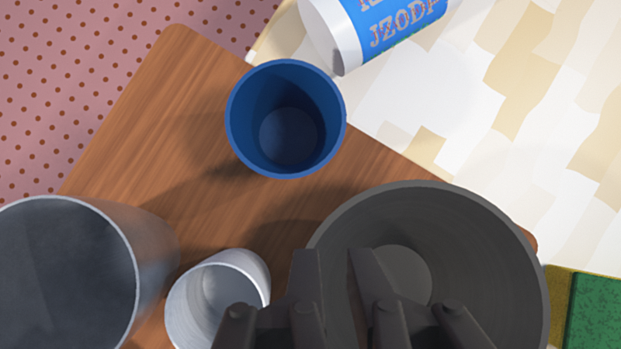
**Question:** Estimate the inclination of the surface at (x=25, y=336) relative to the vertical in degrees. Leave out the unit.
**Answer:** 3

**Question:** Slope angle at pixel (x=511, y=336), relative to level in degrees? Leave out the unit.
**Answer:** 61

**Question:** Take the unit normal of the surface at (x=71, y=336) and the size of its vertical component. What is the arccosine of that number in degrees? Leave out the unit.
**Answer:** 84

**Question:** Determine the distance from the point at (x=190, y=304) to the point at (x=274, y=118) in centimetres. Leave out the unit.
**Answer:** 14.9

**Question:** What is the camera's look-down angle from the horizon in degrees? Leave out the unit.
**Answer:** 87

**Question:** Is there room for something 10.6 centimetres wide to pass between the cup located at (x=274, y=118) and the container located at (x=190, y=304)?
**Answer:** No.

